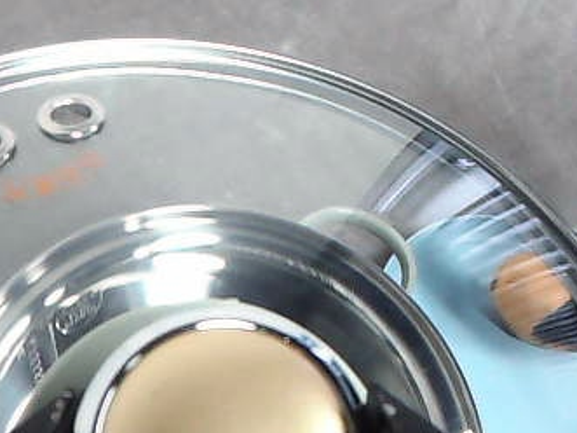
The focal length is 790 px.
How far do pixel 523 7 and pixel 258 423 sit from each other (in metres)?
0.69

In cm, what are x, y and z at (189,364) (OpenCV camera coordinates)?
(-1.4, 2.1, 11.2)

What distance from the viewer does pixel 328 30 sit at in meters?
0.68

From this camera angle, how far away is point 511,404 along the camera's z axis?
1.597 feet

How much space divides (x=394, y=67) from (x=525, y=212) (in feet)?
1.60

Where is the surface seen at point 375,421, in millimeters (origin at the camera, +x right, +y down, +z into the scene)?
(13, 32, 122)

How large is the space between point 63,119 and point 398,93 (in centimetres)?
48.1

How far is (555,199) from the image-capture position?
613 millimetres

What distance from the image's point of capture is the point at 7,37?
2.038 feet

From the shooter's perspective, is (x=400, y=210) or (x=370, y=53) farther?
(x=370, y=53)

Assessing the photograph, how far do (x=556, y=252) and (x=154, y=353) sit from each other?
0.12m

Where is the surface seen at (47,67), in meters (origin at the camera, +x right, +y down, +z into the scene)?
(-0.058, -0.036, 0.188)

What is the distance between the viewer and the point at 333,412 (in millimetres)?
113

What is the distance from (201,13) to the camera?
66.9cm

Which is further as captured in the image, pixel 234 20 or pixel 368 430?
pixel 234 20

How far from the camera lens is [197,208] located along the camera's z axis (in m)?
0.19

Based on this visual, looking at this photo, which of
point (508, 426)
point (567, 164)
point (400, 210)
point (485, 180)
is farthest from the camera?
point (567, 164)

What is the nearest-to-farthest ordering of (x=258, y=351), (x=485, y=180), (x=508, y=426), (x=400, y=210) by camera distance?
(x=258, y=351)
(x=485, y=180)
(x=400, y=210)
(x=508, y=426)

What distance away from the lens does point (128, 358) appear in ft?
0.37

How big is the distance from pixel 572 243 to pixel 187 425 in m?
0.12

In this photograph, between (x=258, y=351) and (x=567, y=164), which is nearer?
(x=258, y=351)

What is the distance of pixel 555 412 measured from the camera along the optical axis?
1.595 ft

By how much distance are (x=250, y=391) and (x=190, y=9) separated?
1.961 ft
